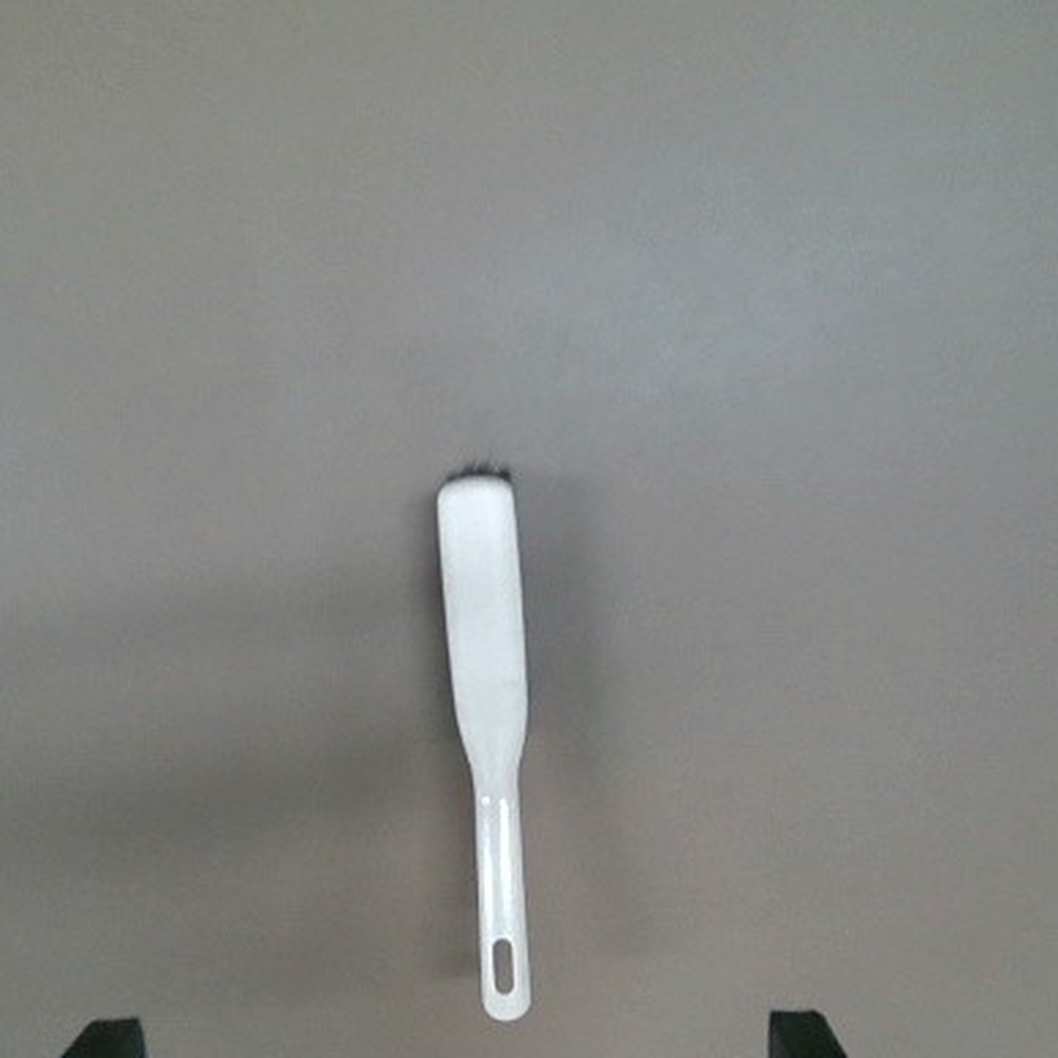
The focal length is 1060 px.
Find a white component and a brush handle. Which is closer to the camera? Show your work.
White component: at (477, 507), depth ~ 51.4 cm
Brush handle: at (507, 991), depth ~ 58.9 cm
Comparison: 51.4 < 58.9
Closer to the camera: white component
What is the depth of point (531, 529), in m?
0.561
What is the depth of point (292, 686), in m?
0.582
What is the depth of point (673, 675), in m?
0.577
